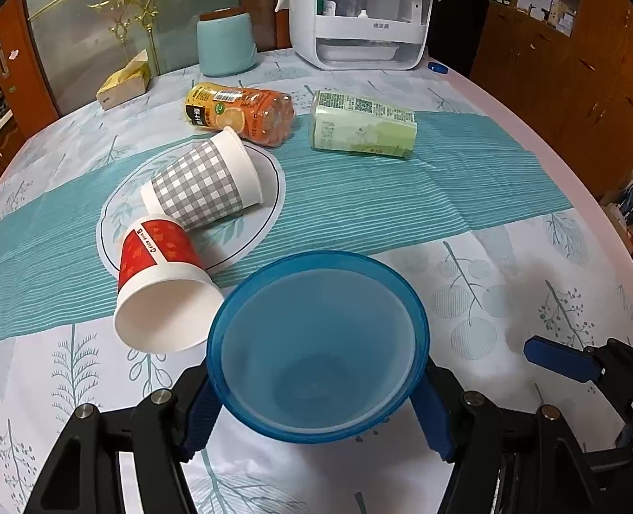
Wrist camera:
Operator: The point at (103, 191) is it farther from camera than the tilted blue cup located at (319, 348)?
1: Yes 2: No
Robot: 1
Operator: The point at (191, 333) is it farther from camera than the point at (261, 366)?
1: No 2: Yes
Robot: 2
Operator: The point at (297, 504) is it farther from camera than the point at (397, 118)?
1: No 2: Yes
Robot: 1
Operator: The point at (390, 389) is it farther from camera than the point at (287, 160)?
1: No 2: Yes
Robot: 1
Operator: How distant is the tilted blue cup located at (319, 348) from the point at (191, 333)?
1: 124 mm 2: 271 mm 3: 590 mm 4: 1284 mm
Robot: 1
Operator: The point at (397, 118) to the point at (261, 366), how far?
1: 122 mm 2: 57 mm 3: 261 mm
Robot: 3
